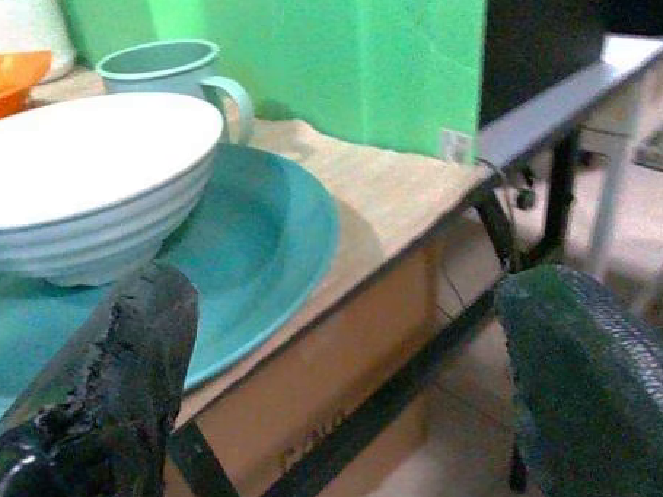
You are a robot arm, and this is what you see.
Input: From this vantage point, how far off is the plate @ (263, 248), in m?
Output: 0.306 m
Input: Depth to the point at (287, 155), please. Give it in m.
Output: 0.413 m
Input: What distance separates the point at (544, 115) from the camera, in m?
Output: 0.450 m
